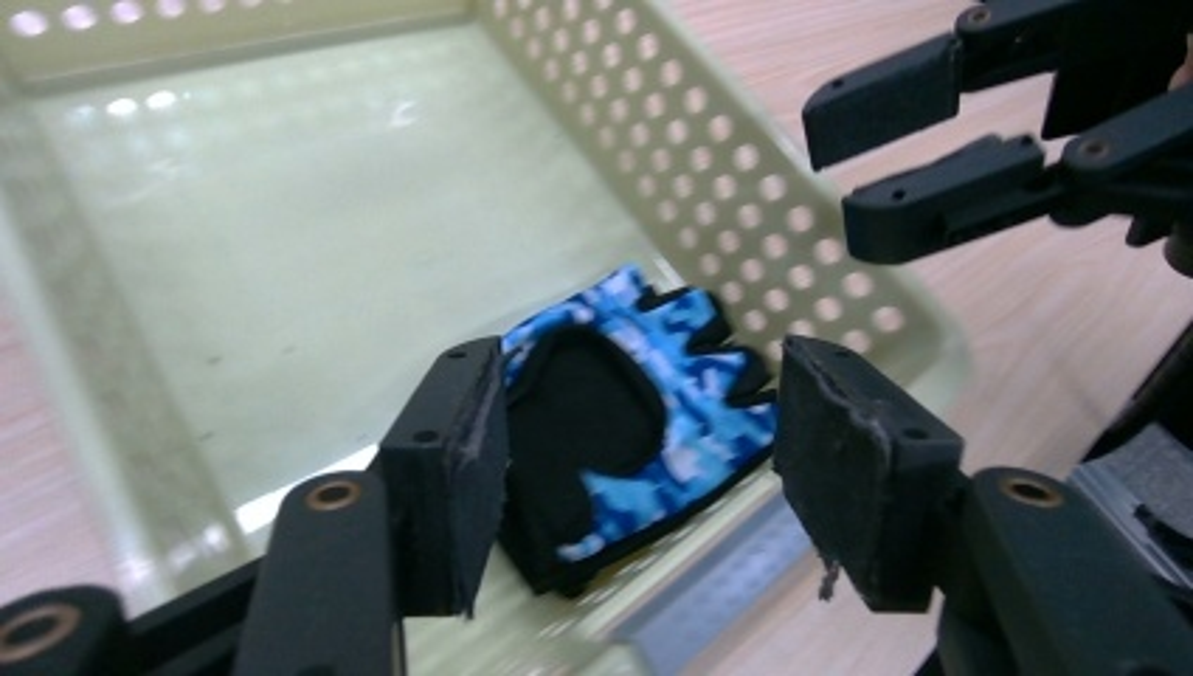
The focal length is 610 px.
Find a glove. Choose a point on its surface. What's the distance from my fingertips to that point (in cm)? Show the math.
Where the fingertips would meet: pixel (648, 378), depth ≈ 11.4 cm
Glove: pixel (640, 401), depth ≈ 20.7 cm
Forward = object depth - fingertip depth = 20.7 - 11.4 = 9.3 cm
Right of the fingertips ≈ 0.5 cm
Down from the fingertips ≈ 1.4 cm
Total distance = √(forward² + right² + down²) = √(9.3² + 0.5² + 1.4²) = 9.4 cm
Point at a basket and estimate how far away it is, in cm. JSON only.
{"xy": [322, 181], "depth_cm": 24.3}
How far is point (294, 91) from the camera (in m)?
0.259
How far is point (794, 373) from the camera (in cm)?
9.4
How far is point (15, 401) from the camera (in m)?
0.177
